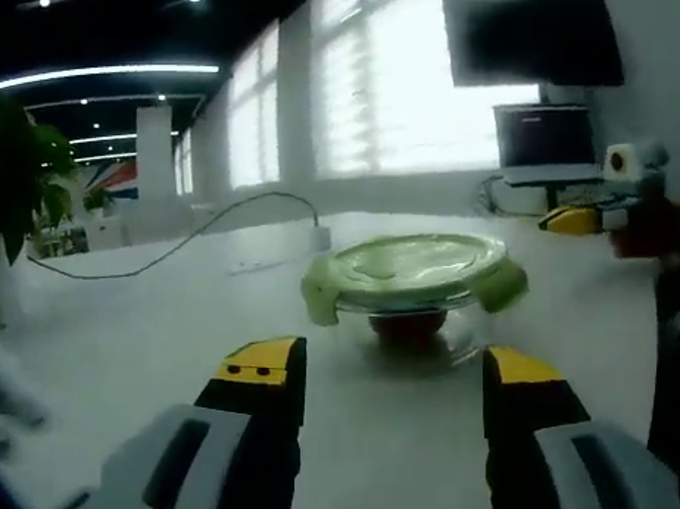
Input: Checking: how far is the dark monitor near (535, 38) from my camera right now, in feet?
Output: about 2.2 feet
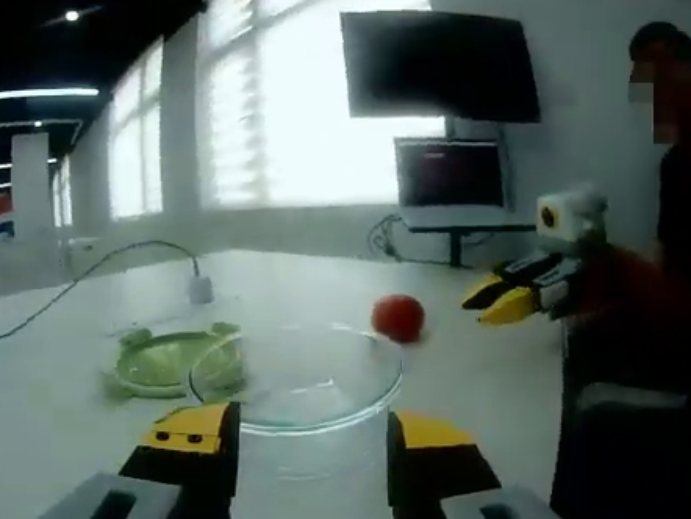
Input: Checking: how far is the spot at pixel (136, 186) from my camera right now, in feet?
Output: about 9.7 feet
